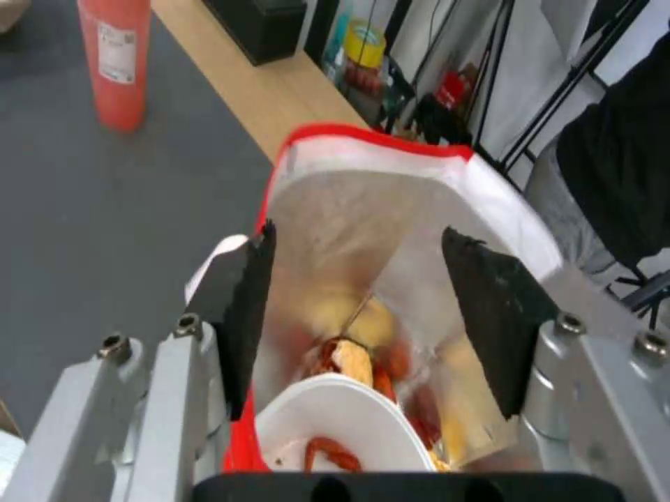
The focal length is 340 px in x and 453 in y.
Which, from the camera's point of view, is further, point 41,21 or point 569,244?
point 569,244

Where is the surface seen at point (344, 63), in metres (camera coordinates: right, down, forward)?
(0.029, -0.410, 0.986)

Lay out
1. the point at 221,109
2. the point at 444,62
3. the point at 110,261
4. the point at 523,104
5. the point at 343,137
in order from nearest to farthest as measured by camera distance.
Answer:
1. the point at 343,137
2. the point at 110,261
3. the point at 221,109
4. the point at 444,62
5. the point at 523,104

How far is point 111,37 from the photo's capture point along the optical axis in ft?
1.29

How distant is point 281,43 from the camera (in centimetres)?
71.1

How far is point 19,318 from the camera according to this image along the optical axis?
34.4 centimetres

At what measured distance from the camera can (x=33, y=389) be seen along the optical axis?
323mm

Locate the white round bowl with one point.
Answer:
(343, 433)

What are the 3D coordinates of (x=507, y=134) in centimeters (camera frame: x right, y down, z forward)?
(138.3, -69.5, 268.3)

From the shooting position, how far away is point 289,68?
73.8 centimetres

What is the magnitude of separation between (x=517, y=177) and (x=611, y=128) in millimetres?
2090

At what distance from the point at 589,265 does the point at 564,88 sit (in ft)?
4.51

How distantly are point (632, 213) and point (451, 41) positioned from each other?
5.236 feet

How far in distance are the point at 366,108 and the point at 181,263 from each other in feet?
2.44

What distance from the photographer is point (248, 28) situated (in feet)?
2.19

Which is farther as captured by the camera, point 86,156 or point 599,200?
point 599,200

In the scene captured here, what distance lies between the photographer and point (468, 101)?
8.227 feet

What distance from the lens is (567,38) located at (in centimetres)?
132.2
